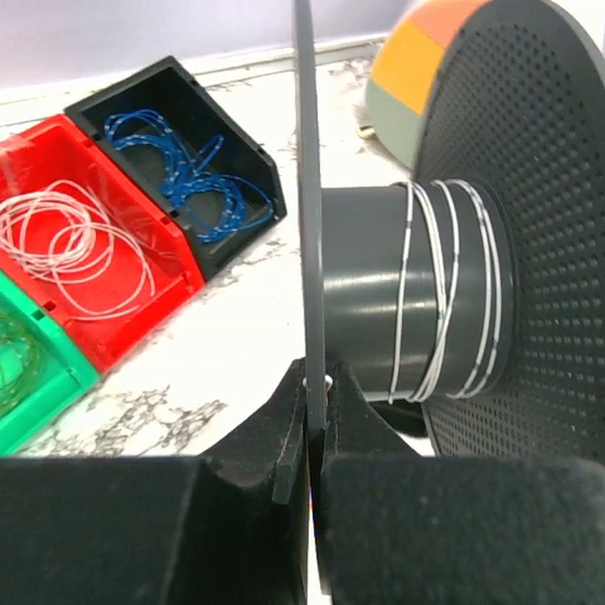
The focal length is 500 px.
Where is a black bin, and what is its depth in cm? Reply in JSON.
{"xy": [164, 88], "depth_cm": 47.2}
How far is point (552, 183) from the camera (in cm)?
13.6
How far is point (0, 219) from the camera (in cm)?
41.2
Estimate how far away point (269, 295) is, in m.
0.523
